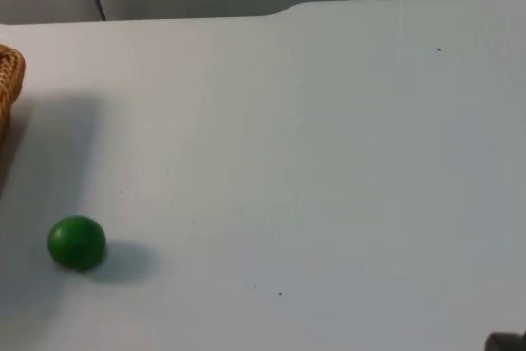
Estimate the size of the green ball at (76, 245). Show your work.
Physical size ~ 4.3 cm
Edges: (76, 216), (76, 269)
Apparent size = 269 - 216 = 53 px
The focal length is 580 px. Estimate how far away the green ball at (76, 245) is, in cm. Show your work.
Depth = focal length * physical size / apparent size = 580 * 4.3 / 53 = 47.1 cm
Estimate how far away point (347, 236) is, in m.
0.497
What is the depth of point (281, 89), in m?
0.640
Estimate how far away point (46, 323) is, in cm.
45.4
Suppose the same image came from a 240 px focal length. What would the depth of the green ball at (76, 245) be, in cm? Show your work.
Depth = focal length * physical size / apparent size = 240 * 4.3 / 53 = 19.5 cm
